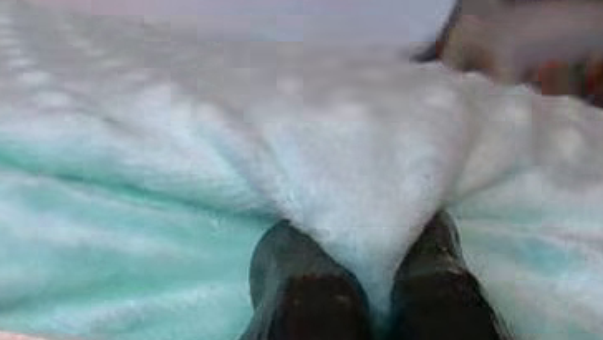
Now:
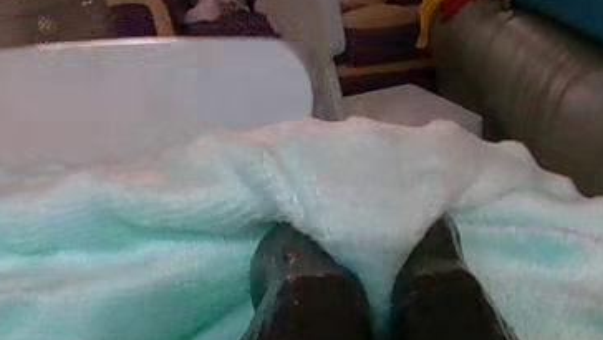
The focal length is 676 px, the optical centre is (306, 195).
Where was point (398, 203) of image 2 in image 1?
moved
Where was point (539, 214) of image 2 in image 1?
moved
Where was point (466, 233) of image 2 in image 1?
moved
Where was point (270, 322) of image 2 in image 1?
on the gripper
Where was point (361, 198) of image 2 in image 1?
moved
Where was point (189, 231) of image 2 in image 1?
moved
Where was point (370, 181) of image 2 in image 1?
moved
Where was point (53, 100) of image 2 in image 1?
out of view
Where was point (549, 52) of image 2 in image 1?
out of view
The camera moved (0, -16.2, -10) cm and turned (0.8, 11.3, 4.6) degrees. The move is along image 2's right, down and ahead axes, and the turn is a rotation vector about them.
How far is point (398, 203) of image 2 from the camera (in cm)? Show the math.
Match in image 1: it moved, so can't triangulate
Depth ≈ 9.5 cm
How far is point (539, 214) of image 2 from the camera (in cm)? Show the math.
Match in image 1: it moved, so can't triangulate
Depth ≈ 12.2 cm
